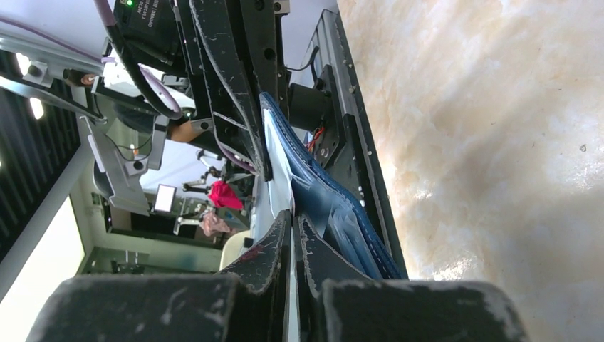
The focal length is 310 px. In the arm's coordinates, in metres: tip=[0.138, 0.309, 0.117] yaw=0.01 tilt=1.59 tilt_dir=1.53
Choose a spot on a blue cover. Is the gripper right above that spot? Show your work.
Blue cover: pixel (334, 210)
Where the gripper would land: (467, 255)
Offset right in the image ≈ 0.023 m, after correcting for the viewing angle (in raw pixels, the point is left of the landing spot)
Offset up in the image ≈ -0.009 m, after correcting for the viewing angle (in raw pixels, the point is above the landing spot)
Image right, in the arm's axes = (cos(yaw), sin(yaw)) = (cos(0.01), sin(0.01)) = (1.000, 0.010)
Image up, in the arm's axes = (-sin(yaw), cos(yaw)) = (-0.010, 1.000)
Move = offset right × image right + offset up × image up = 0.023 × (1.000, 0.010) + (-0.009) × (-0.010, 1.000) = (0.023, -0.009) m
Goal = tip + move = (0.138, 0.309) + (0.023, -0.009) = (0.161, 0.300) m
Distance to move = √(0.023² + (-0.009)²) = 0.025 m
Lined up (within 0.02 m)? 0.025 ≥ 0.02, so no
